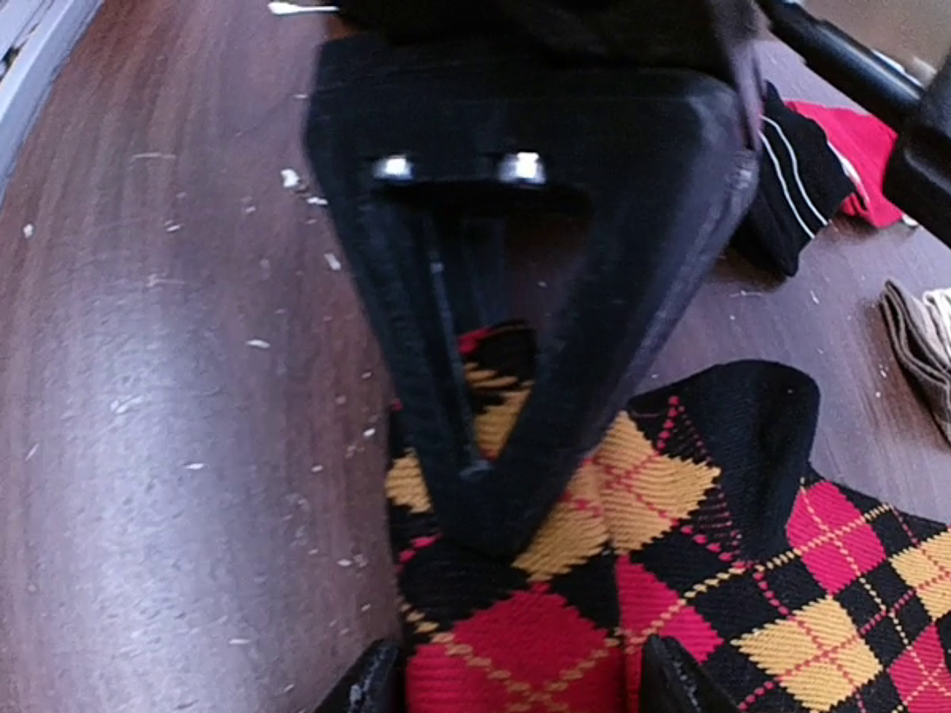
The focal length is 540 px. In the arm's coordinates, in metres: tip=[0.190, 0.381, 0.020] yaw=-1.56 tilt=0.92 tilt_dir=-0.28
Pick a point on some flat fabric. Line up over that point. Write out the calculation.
Flat fabric: pixel (524, 667)
Spot straight below the gripper: (524, 667)
Error right in the image ~ -0.006 m
Error up in the image ~ 0.001 m
Image right, in the arm's axes = (cos(yaw), sin(yaw)) = (cos(-1.56), sin(-1.56)) = (0.011, -1.000)
Image up, in the arm's axes = (-sin(yaw), cos(yaw)) = (1.000, 0.011)
Move = error right * image right + error up * image up = -0.006 * (0.011, -1.000) + 0.001 * (1.000, 0.011) = (0.001, 0.006) m
Target = tip + move = (0.190, 0.381) + (0.001, 0.006) = (0.191, 0.387) m
Distance to move = sqrt(0.001**2 + 0.006**2) = 0.006 m
Already lined up (within 0.02 m)? 0.006 < 0.02, so yes
